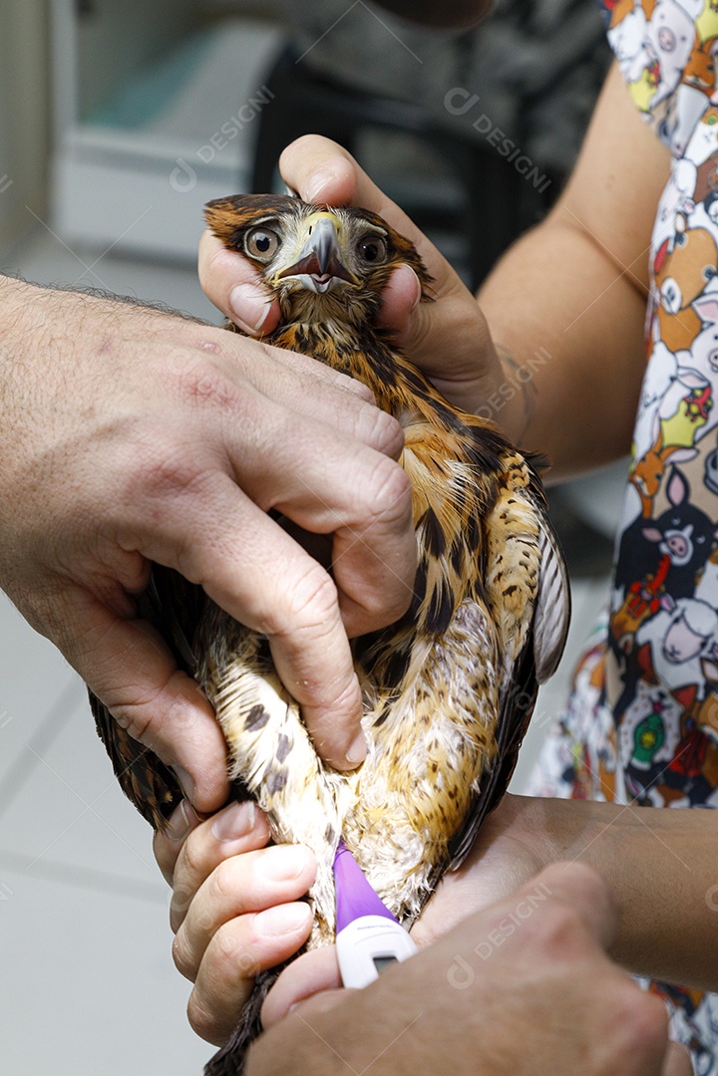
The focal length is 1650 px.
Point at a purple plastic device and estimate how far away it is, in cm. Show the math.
Location: (364, 926)
Edge pixels: (341, 841), (378, 977)
Apparent span = √((378 − 341)² + (977 − 841)²) = 141 px
Actual span ≈ 3.8 cm
Depth = focal length × actual span / apparent span = 1650 × 3.8 / 141 = 44.5 cm
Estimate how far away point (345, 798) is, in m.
0.478
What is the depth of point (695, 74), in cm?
58.3
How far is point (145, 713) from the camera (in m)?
0.461
